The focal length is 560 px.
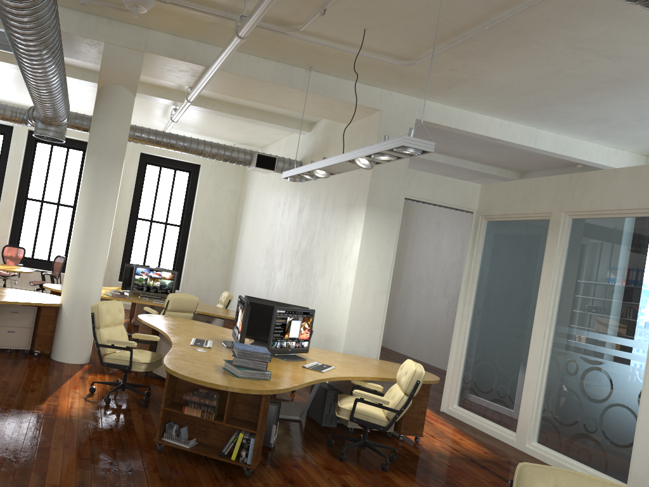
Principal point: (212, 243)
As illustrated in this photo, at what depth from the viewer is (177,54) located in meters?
7.31

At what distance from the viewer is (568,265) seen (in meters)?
6.71

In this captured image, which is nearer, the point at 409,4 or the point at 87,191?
the point at 409,4

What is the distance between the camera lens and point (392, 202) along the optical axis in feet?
26.3

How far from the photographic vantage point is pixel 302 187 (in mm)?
10510

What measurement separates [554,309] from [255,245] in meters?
6.76

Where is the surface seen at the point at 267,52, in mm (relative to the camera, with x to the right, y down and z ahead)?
(719, -2493, 7357)

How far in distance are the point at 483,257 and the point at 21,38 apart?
22.2 feet

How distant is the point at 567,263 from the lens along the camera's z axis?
6.73 m

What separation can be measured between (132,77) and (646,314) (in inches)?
251

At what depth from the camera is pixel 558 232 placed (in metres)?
6.84

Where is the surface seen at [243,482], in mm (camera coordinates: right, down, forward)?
(247, 1874, 4413)

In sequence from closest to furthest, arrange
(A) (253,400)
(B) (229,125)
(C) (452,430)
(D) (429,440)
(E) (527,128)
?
1. (A) (253,400)
2. (D) (429,440)
3. (C) (452,430)
4. (E) (527,128)
5. (B) (229,125)

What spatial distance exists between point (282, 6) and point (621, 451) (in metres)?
5.76

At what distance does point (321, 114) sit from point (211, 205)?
20.2ft

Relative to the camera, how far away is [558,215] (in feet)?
22.6

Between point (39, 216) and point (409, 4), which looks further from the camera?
point (39, 216)

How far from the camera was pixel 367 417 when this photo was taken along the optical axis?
527 centimetres

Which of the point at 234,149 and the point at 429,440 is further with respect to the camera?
the point at 234,149

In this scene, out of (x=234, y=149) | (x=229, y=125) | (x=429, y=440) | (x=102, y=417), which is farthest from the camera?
(x=229, y=125)

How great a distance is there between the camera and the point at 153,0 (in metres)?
6.07

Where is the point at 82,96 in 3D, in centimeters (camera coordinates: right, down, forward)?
(-265, -299, 1145)

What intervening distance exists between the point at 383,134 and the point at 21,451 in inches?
244
